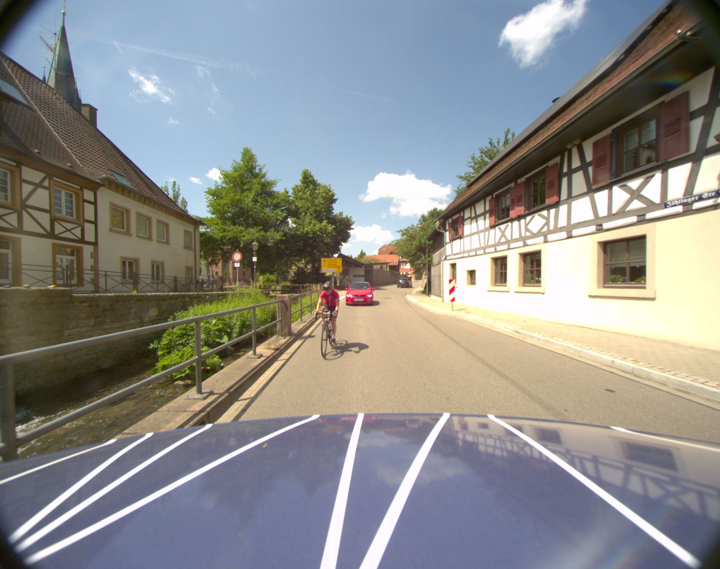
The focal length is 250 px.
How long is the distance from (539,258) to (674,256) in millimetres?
3882

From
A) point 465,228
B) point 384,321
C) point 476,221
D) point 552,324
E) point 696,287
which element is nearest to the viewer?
point 696,287

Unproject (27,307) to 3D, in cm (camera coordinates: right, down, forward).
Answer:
(-630, 37, 477)

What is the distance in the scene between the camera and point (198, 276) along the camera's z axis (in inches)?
881

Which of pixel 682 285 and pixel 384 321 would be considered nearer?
pixel 682 285

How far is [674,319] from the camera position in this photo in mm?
4910

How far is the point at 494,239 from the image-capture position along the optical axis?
10.8 metres

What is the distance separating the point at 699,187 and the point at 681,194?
0.24 m

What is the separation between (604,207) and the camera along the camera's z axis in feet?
20.7

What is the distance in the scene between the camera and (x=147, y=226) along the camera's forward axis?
16.5 metres

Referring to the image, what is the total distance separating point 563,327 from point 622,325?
1550 mm

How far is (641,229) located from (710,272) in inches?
62.2

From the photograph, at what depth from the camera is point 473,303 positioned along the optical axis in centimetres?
1205

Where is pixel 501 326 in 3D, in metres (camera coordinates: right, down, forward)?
(4.53, 1.25, 8.18)

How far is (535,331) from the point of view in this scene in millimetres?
7184

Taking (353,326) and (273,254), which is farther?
(273,254)

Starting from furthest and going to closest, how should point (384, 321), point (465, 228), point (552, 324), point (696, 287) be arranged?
1. point (465, 228)
2. point (384, 321)
3. point (552, 324)
4. point (696, 287)

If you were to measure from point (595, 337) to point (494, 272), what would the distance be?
4831mm

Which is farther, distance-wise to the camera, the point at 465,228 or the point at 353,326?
the point at 465,228

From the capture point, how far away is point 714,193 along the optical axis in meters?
4.49

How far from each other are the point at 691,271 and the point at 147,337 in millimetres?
12867

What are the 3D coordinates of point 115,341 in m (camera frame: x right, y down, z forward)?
(-6.33, 1.38, 6.50)

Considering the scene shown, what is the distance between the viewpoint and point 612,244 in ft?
19.7
